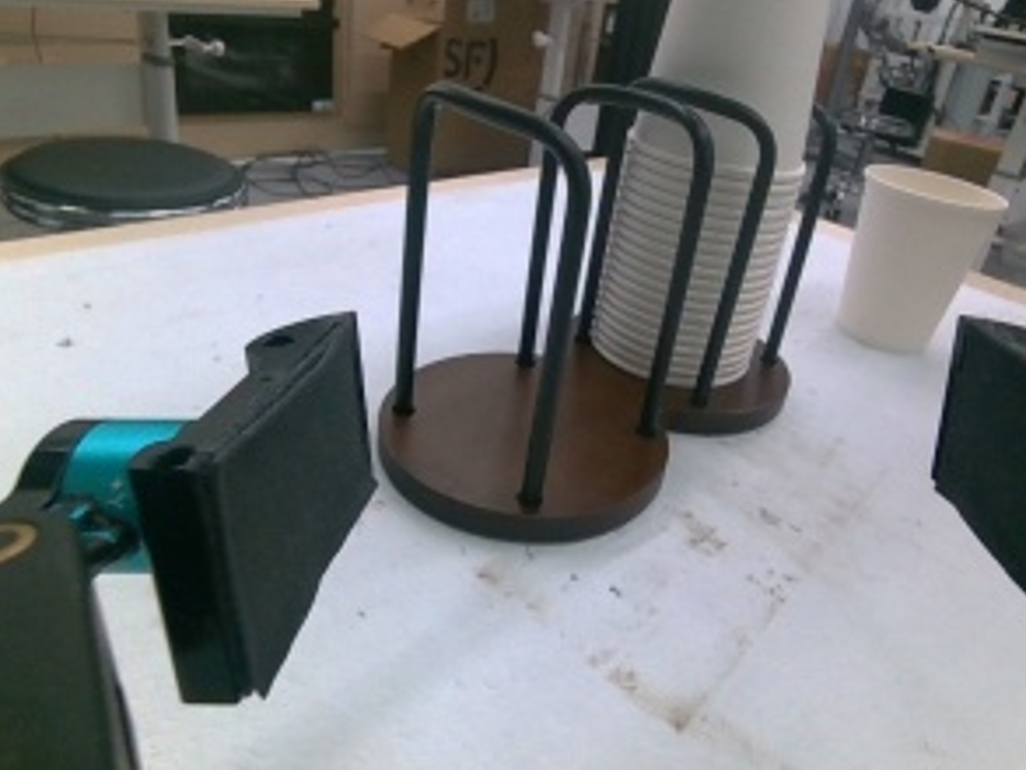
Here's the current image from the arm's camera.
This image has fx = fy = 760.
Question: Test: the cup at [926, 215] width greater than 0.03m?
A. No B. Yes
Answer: B.

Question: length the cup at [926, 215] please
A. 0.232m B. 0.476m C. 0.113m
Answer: C.

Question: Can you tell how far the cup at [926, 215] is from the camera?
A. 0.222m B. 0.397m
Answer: B.

